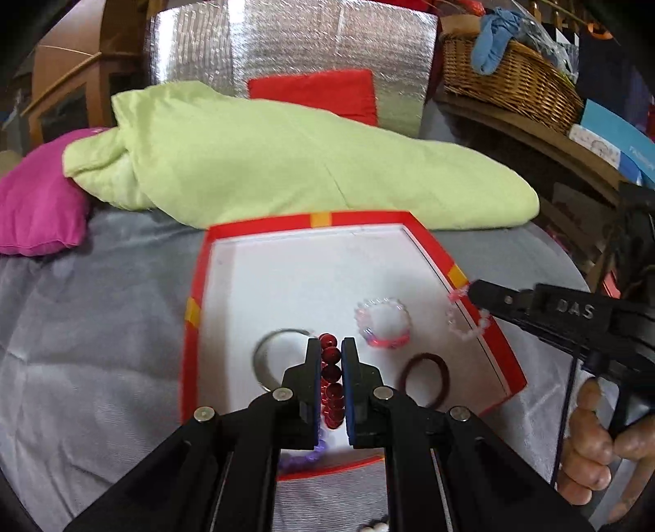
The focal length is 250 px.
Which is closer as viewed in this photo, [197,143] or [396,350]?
[396,350]

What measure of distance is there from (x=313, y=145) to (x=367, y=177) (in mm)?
84

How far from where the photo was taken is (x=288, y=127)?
0.905 ft

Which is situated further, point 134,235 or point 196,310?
point 134,235

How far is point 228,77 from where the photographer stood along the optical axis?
578 millimetres

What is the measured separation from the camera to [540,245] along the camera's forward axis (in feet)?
1.215

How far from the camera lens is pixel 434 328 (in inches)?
8.75

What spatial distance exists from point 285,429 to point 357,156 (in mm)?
323

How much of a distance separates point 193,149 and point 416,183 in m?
0.304

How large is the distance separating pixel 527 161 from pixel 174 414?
3.672ft

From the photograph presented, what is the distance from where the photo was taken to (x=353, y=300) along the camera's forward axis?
0.794 ft

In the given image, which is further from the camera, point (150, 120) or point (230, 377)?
point (150, 120)

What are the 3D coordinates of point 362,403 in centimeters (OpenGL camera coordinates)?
(1.2, -4.0, -7.5)

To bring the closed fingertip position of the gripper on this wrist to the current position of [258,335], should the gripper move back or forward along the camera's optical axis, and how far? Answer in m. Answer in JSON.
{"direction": "forward", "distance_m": 0.080}

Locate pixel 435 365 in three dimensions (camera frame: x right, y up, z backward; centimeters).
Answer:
(9.3, -7.2, -19.2)

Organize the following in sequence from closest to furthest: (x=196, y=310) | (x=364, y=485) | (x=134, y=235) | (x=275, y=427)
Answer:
(x=275, y=427), (x=364, y=485), (x=196, y=310), (x=134, y=235)

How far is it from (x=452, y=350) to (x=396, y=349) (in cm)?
5.6

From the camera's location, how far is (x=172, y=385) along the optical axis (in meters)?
0.171

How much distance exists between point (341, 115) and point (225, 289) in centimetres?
67.5

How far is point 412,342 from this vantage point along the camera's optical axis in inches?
8.30

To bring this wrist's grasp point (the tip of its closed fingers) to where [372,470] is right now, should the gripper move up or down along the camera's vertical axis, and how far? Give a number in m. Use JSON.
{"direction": "down", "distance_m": 0.098}

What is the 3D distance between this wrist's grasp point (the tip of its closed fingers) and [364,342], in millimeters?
87

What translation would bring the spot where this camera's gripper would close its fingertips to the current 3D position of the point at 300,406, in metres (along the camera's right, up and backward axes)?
(-0.008, -0.005, 0.057)

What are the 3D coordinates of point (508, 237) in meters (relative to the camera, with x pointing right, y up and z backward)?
(0.340, 0.081, -0.377)

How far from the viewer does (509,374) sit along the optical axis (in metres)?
0.170

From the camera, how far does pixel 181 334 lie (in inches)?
8.13

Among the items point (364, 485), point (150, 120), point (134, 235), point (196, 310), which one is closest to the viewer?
point (364, 485)
